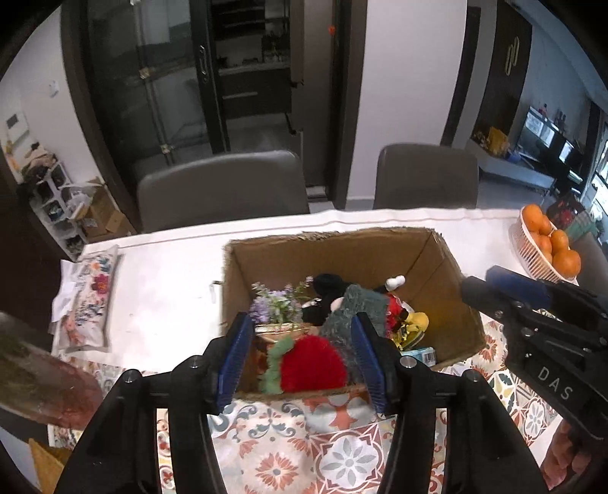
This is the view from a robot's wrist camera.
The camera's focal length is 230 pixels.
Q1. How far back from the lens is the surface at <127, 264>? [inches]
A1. Roughly 15.6 inches.

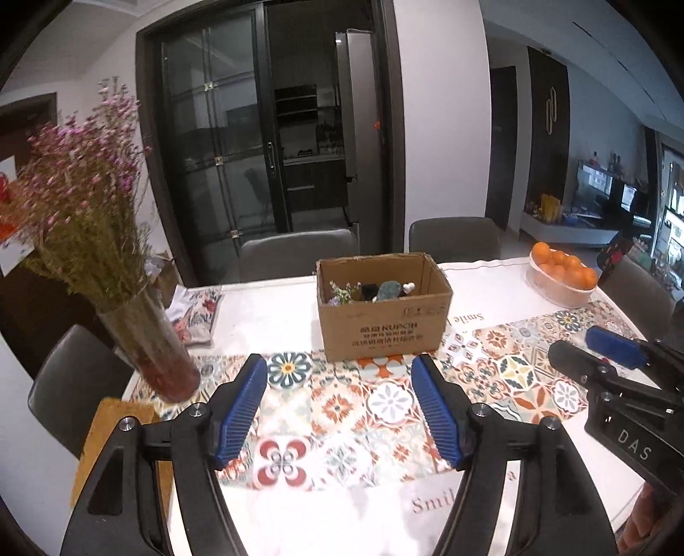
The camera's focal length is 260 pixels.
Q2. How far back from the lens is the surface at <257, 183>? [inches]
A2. Roughly 58.6 inches.

